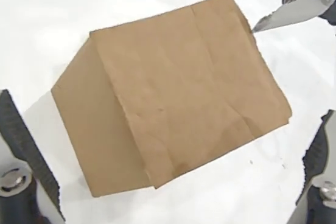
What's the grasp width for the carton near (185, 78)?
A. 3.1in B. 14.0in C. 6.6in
A
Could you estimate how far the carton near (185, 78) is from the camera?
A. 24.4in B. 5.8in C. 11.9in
B
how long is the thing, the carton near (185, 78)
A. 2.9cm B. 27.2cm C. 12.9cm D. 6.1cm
C
